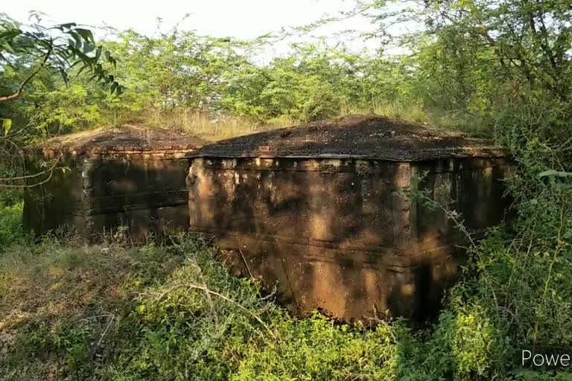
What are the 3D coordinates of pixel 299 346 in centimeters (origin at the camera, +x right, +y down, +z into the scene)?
(11, 128, 429)

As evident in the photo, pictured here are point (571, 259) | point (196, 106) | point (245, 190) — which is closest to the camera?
point (571, 259)

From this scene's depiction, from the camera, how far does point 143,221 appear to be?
7891 mm

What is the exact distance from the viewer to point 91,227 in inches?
288

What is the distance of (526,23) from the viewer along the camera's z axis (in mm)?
6379

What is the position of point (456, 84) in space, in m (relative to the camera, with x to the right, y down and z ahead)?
(2.48, -1.55, 7.66)

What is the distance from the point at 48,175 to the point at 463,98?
6372mm

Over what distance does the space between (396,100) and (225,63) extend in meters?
4.26

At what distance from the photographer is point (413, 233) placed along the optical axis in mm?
4535

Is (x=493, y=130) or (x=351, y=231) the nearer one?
(x=351, y=231)

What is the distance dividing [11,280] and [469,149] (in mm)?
4794

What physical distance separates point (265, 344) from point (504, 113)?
12.3ft

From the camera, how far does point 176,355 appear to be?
14.0 ft

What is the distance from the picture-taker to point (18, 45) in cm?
152

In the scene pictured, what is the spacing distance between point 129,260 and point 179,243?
1496mm

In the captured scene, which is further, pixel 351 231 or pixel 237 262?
pixel 237 262

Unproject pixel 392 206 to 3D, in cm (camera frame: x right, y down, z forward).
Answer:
(94, 14, 461)

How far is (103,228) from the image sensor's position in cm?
743

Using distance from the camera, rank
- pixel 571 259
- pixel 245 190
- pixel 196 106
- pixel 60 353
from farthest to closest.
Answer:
1. pixel 196 106
2. pixel 245 190
3. pixel 60 353
4. pixel 571 259

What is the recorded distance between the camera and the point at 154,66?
35.3 ft

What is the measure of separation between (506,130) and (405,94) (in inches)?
124

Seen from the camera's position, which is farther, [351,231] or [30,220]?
[30,220]

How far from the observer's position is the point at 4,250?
7102 mm
